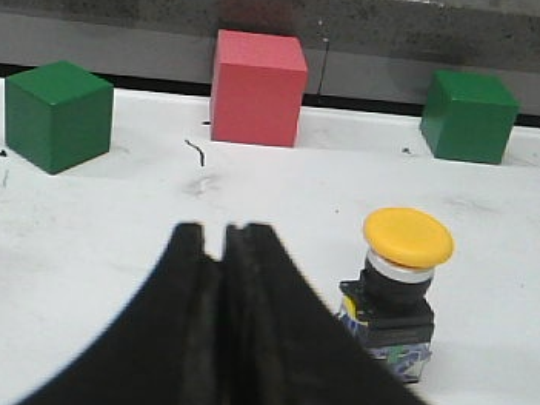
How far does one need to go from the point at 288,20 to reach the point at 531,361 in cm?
28.8

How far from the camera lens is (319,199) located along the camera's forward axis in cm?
48.4

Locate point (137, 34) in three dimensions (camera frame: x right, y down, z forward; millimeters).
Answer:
(-100, -126, 554)

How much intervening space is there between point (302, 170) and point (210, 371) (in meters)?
0.432

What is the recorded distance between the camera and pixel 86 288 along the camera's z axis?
382 millimetres

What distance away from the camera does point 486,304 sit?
42.3cm

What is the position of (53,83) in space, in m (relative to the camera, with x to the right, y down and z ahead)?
(-0.134, -0.072, 0.454)

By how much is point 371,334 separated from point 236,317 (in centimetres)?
23.8

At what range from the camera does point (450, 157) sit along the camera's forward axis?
0.550m

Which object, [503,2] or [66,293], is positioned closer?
[66,293]

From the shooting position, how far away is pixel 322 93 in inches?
23.49

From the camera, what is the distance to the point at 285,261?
10.6cm

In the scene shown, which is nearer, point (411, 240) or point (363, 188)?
point (411, 240)

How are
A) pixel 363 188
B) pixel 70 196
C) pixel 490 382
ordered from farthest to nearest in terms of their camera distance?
pixel 363 188 → pixel 70 196 → pixel 490 382

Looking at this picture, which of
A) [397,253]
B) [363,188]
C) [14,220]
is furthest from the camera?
[363,188]

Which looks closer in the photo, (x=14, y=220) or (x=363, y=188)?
(x=14, y=220)

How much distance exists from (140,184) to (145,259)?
0.074 metres

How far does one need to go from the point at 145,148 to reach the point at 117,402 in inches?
17.46

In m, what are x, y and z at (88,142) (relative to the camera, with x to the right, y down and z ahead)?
(-0.115, -0.037, 0.471)

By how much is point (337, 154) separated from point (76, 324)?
0.241 meters

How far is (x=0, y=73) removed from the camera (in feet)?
1.858

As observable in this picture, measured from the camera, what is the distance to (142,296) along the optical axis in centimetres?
9.3

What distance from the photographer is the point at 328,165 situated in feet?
1.706
